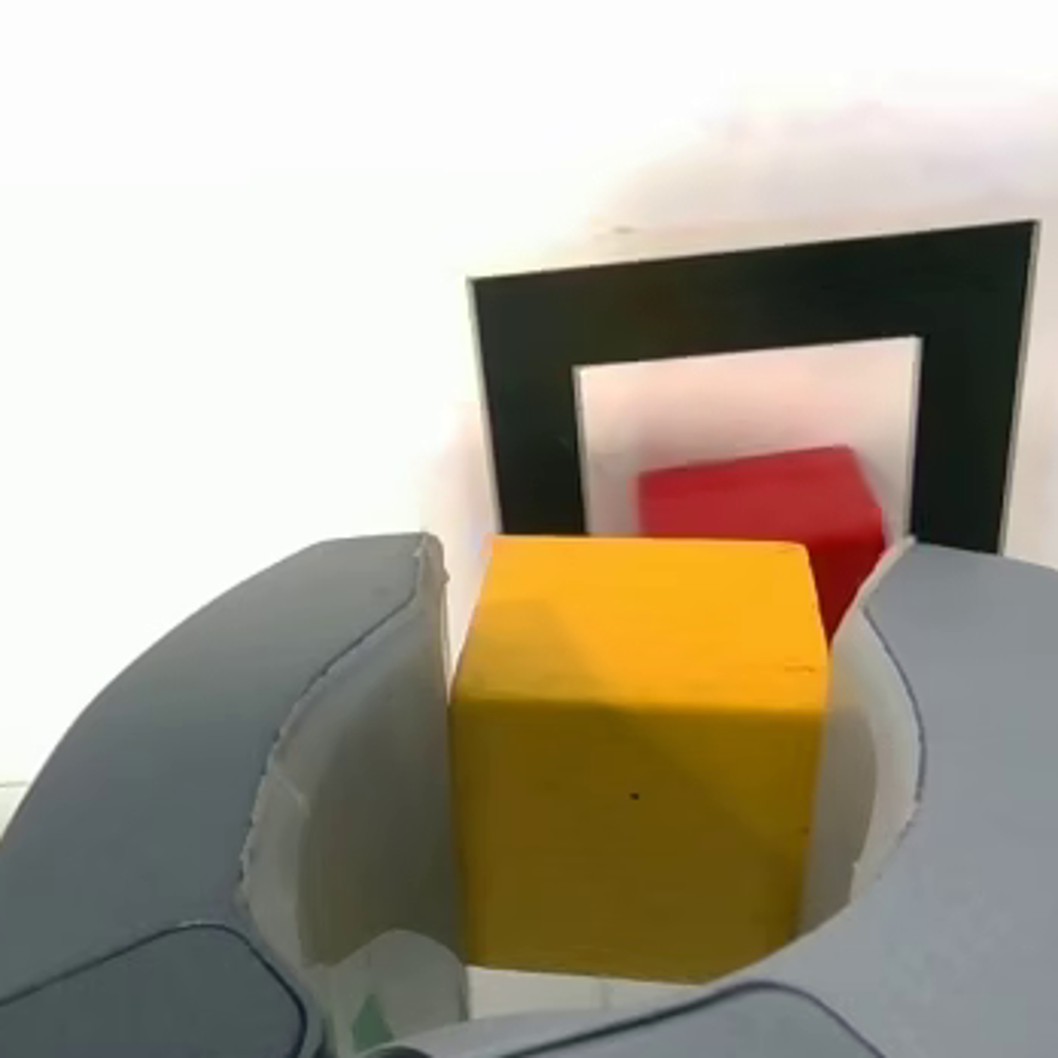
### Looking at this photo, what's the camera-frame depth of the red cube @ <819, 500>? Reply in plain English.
About 20.7 cm from the camera.

